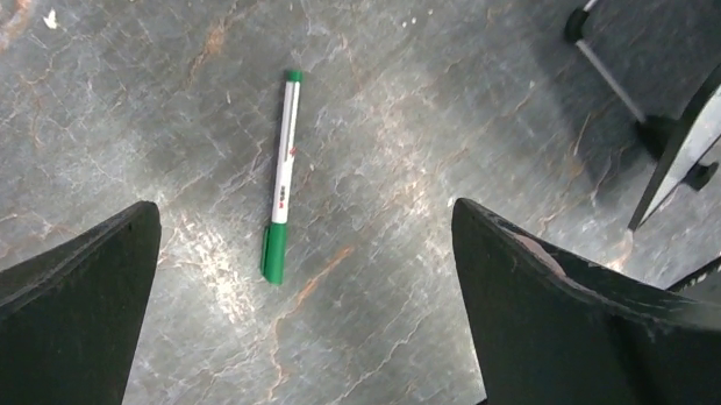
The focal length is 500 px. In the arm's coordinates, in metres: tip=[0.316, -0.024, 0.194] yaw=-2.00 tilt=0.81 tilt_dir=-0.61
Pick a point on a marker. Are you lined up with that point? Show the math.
Marker: pixel (280, 175)
Going straight down, the gripper lands at: (254, 152)
Gap right in the picture ≈ 0.017 m
Gap up in the picture ≈ -0.014 m
Picture right, in the arm's axes = (cos(yaw), sin(yaw)) = (cos(-2.00), sin(-2.00)) = (-0.416, -0.909)
Picture up, in the arm's axes = (-sin(yaw), cos(yaw)) = (0.909, -0.416)
Move = gap right × picture right + gap up × picture up = 0.017 × (-0.416, -0.909) + (-0.014) × (0.909, -0.416) = (-0.020, -0.010) m
Target = tip + move = (0.316, -0.024) + (-0.020, -0.010) = (0.296, -0.034) m
Length of the move = √((-0.020)² + (-0.010)²) = 0.022 m
Lined up (within 0.02 m)? 0.022 ≥ 0.02, so no
